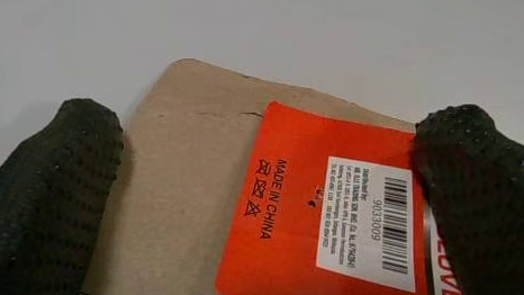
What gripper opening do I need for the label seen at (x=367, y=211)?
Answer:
0.020 m
